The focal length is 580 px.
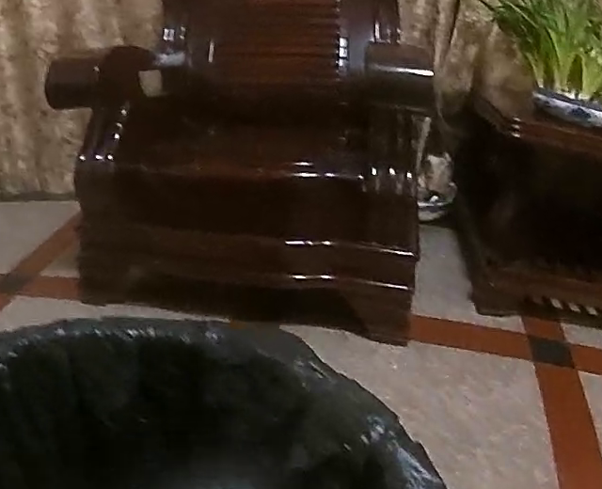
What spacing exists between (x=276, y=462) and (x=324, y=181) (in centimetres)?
93.3

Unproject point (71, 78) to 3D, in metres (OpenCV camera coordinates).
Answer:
(-0.475, -0.390, 1.179)

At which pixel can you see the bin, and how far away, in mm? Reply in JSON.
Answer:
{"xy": [239, 345], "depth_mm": 305}

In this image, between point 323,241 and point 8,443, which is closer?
point 8,443

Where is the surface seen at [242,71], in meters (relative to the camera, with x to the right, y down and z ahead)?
(-0.148, -0.520, 1.680)

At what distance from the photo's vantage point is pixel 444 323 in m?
1.358

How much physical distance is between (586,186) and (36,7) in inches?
75.54

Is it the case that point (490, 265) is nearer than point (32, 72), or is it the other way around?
point (490, 265)

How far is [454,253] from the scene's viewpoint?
1736 mm

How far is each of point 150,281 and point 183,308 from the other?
0.159 metres

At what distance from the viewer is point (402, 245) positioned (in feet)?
3.922

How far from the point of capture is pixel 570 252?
1.462 m

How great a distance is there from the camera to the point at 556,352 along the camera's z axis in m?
1.283

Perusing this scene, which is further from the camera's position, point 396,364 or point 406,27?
point 406,27

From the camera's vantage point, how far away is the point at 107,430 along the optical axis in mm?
321

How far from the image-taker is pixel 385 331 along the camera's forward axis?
1260 millimetres

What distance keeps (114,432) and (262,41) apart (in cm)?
152.7

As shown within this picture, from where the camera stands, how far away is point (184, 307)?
1361 millimetres
